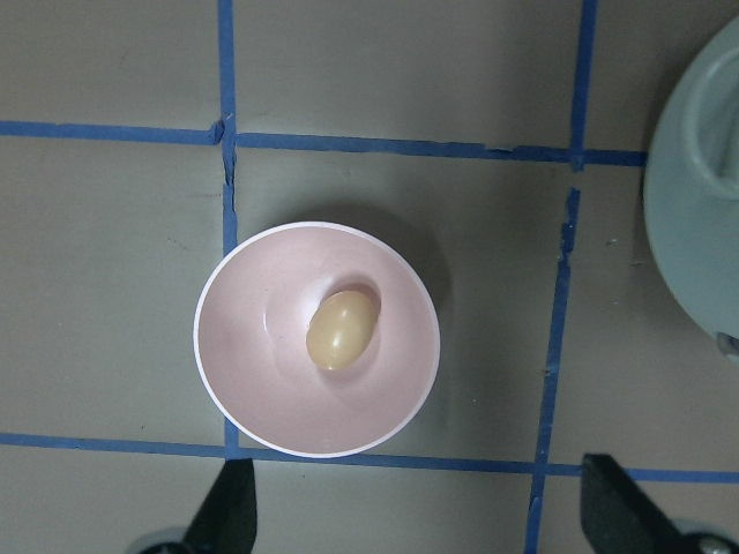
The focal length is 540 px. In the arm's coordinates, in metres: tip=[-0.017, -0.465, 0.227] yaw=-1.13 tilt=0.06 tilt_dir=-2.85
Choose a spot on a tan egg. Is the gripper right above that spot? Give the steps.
Tan egg: at (342, 323)
Spot straight below the gripper: (395, 310)
Offset right in the picture ≈ -0.036 m
Offset up in the picture ≈ -0.006 m
Picture right, in the arm's axes = (cos(yaw), sin(yaw)) = (cos(-1.13), sin(-1.13)) = (0.427, -0.904)
Picture up, in the arm's axes = (-sin(yaw), cos(yaw)) = (0.904, 0.427)
Move = offset right × picture right + offset up × picture up = -0.036 × (0.427, -0.904) + (-0.006) × (0.904, 0.427) = (-0.021, 0.030) m
Goal = tip + move = (-0.017, -0.465) + (-0.021, 0.030) = (-0.038, -0.435) m
Distance to move = √((-0.021)² + 0.030²) = 0.037 m
Lined up (within 0.02 m)? 0.037 ≥ 0.02, so no
